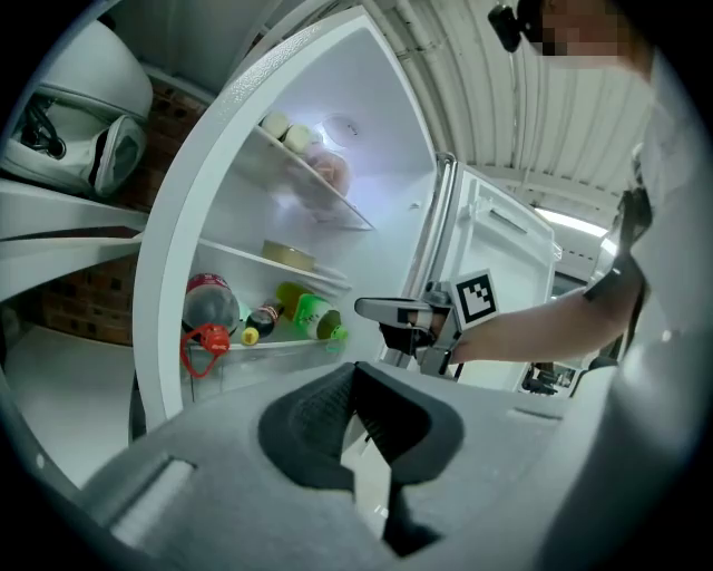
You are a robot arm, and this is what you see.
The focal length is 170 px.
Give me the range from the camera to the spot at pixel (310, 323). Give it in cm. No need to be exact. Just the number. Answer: 43
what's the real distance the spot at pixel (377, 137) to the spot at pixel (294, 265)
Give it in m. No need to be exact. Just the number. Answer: 0.41
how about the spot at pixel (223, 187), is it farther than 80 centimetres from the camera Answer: No.
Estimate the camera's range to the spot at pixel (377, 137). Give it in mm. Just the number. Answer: 370
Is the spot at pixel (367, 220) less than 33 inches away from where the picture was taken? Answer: Yes.
